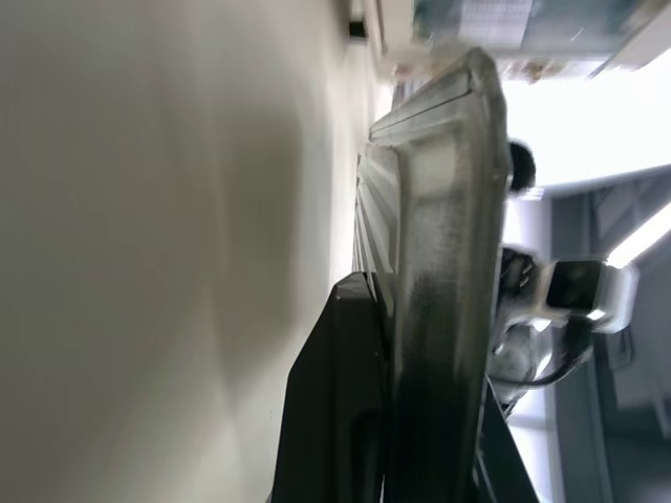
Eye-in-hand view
Query: delta depth the spot at (587, 283) vs the spot at (623, 27) in cm? Number only.
Result: 6.3
Query: delta depth the spot at (426, 35) vs the spot at (331, 309) in cm? Number only.
Result: 19.8
Query: delta depth the spot at (396, 61) vs the spot at (574, 19) in cm? Number only.
Result: 4.8
Query: Range to the spot at (624, 57) in cm? Number only.
Result: 27.8
Query: Calculate the distance from the spot at (426, 35) to the spot at (574, 19). Use cm. Number only.
Result: 8.8
